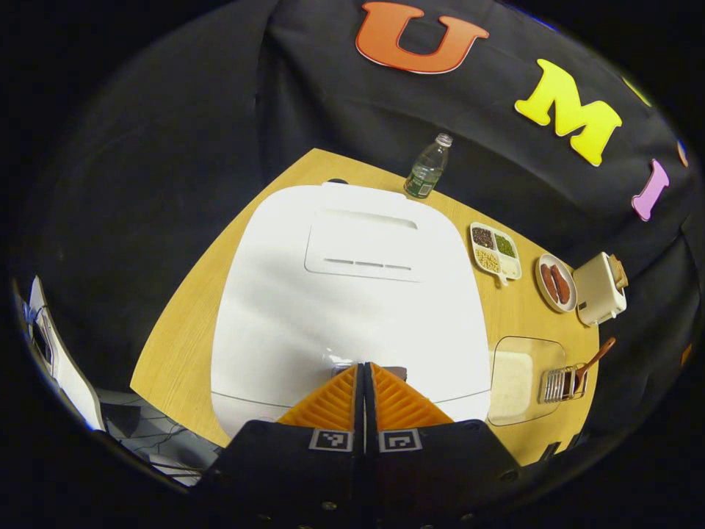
How far back from the lens is the point at (177, 316)?
=> About 28 centimetres.
How far back from the lens is the white rice cooker at (351, 294)?
=> About 18 centimetres.
How far back from the lens is the wooden counter at (182, 345)?
=> About 26 centimetres.
How far back from the lens is the divided tray at (495, 252)?
=> About 46 centimetres.
How far back from the lens is the point at (315, 111)?
=> About 52 centimetres.
How far back from the lens is the point at (205, 222)?
=> About 67 centimetres.
From where this photo was taken, how far away is the point at (551, 157)?
=> About 41 centimetres.
